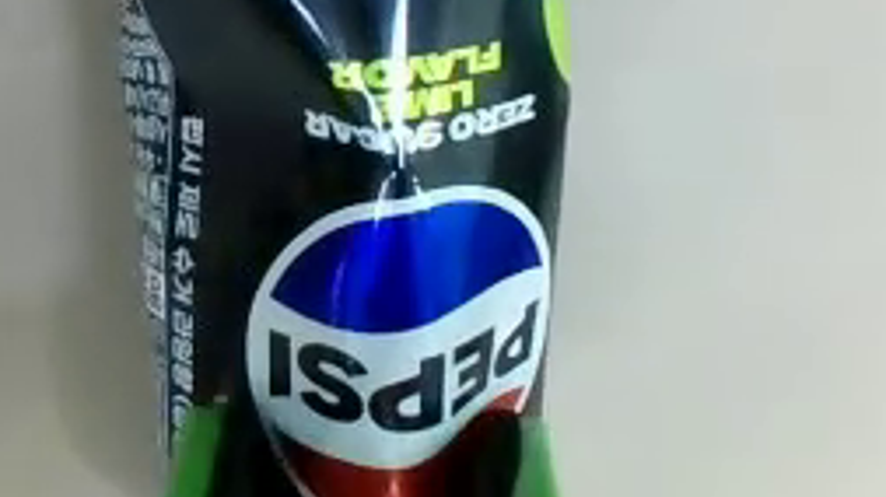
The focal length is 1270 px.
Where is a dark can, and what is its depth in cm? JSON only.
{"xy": [344, 12], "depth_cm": 13.3}
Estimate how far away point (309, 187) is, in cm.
13.8
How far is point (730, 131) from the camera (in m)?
0.202
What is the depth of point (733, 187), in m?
0.205
